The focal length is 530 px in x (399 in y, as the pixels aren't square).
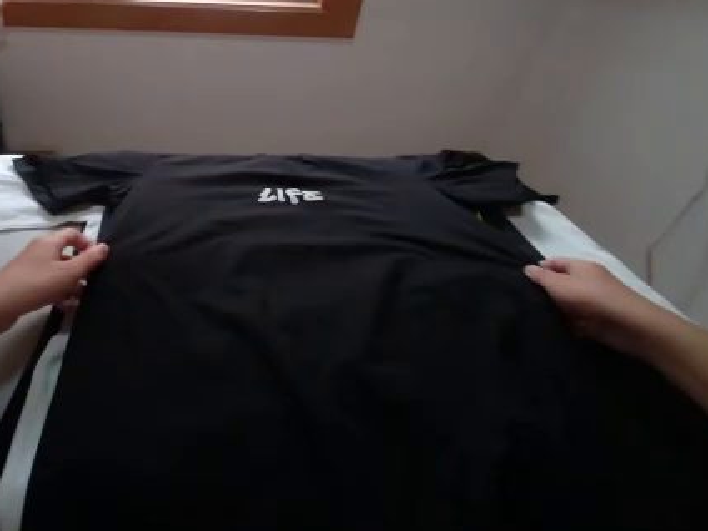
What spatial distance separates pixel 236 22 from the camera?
1.117 m

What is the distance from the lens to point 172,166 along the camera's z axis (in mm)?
611

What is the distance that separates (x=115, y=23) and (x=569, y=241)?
44.33 inches

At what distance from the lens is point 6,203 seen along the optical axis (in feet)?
1.676

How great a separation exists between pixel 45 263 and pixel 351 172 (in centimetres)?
41.7

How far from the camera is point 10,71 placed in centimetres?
108.5

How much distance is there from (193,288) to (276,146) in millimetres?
982

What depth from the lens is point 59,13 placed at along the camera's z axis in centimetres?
98.5

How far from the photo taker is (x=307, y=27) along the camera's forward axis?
115.4 cm

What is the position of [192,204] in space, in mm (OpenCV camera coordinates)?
(-169, -80, 553)

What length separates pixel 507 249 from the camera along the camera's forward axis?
590mm

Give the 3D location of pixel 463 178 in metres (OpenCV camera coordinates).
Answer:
(0.133, -0.143, 0.693)

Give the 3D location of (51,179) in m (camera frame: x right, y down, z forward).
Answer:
(-0.339, -0.115, 0.537)

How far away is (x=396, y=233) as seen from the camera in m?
0.584

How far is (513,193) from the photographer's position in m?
0.671
